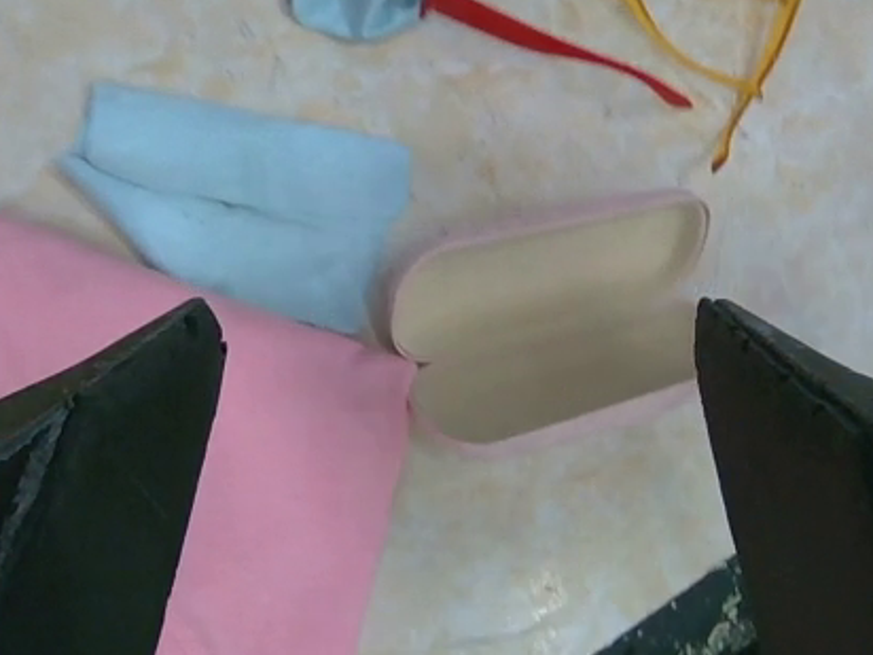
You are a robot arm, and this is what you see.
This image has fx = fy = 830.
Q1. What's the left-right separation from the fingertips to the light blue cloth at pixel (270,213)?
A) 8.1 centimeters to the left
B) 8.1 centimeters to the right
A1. A)

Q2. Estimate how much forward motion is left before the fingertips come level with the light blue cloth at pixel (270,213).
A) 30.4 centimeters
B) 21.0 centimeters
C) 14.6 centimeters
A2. C)

